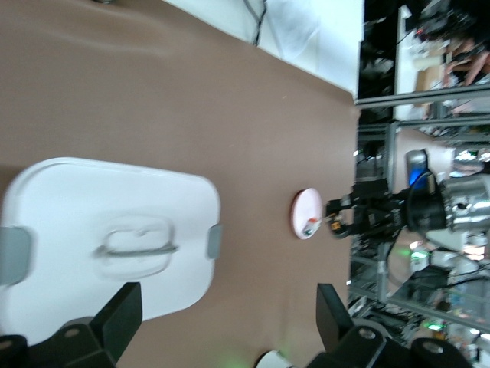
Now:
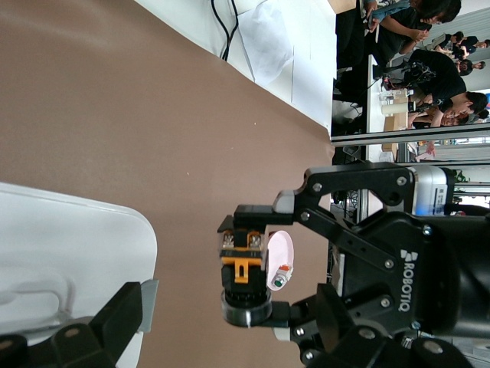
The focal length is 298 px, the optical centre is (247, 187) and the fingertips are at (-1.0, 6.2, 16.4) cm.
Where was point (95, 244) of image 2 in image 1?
[182, 201]
